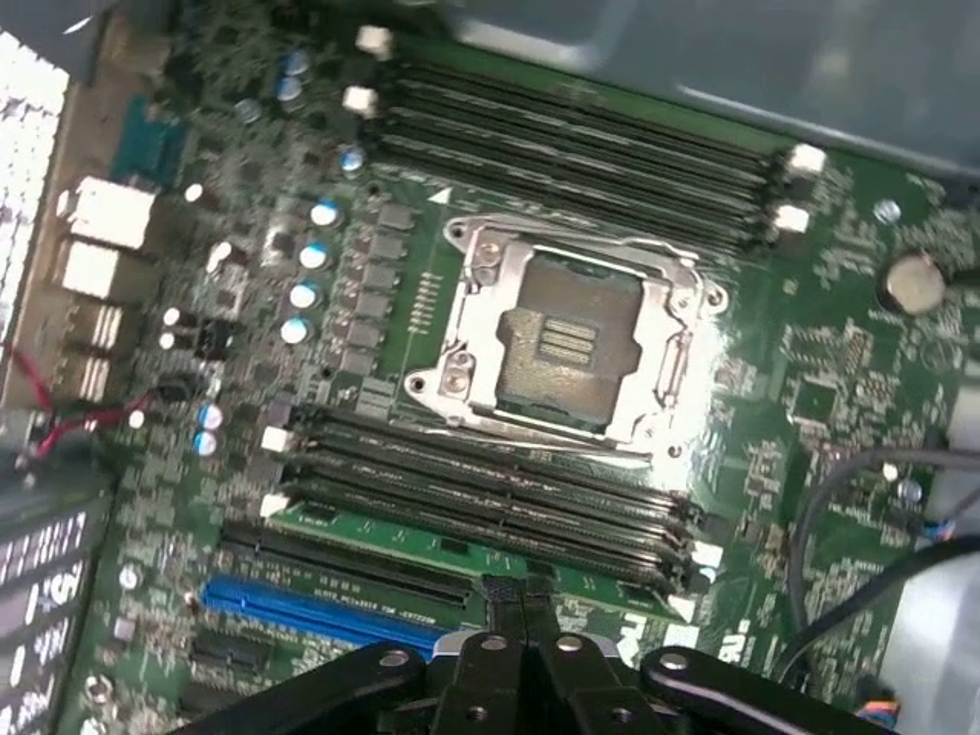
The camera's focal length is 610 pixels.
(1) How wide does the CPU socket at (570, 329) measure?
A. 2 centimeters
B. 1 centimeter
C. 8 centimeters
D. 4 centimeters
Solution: C.
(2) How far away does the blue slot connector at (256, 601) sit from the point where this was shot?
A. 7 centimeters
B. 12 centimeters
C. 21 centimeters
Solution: C.
